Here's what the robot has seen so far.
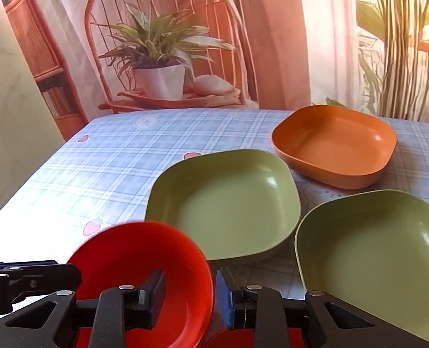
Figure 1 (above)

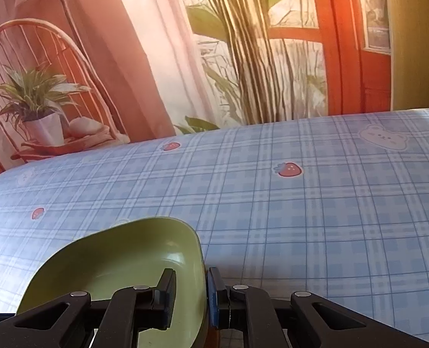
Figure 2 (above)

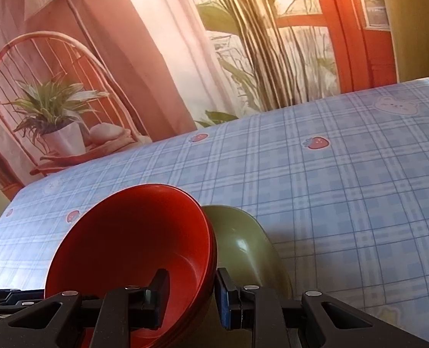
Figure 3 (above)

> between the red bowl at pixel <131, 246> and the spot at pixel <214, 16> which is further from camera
The spot at pixel <214, 16> is more distant.
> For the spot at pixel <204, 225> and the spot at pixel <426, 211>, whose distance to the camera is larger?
the spot at pixel <426, 211>
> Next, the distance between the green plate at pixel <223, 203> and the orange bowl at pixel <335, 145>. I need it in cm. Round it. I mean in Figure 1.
Just about 17 centimeters.
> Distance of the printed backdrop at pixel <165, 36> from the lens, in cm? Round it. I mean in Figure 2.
Roughly 42 centimeters.
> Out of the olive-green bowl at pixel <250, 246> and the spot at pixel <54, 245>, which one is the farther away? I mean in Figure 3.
The spot at pixel <54, 245> is further away.
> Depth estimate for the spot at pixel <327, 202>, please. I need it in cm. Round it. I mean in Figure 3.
Somewhere near 25 centimeters.
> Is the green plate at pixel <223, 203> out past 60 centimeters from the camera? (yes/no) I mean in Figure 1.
no
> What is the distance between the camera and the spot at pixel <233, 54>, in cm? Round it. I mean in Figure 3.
Around 45 centimeters.
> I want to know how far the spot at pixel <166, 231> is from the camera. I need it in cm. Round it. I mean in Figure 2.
Maybe 19 centimeters.
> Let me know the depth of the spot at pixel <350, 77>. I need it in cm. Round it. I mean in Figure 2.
About 37 centimeters.
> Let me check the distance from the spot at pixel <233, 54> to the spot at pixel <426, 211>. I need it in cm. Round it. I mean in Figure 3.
I get 37 centimeters.
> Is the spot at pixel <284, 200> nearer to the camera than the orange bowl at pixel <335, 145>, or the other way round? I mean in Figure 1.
Looks like the spot at pixel <284, 200>.
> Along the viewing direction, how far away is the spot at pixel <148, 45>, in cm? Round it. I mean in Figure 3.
The camera is 46 centimeters from the spot at pixel <148, 45>.
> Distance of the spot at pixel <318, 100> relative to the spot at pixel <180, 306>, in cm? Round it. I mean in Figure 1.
Around 49 centimeters.
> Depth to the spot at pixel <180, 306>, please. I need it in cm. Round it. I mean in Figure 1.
About 15 centimeters from the camera.
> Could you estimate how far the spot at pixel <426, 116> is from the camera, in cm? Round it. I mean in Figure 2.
Close to 33 centimeters.
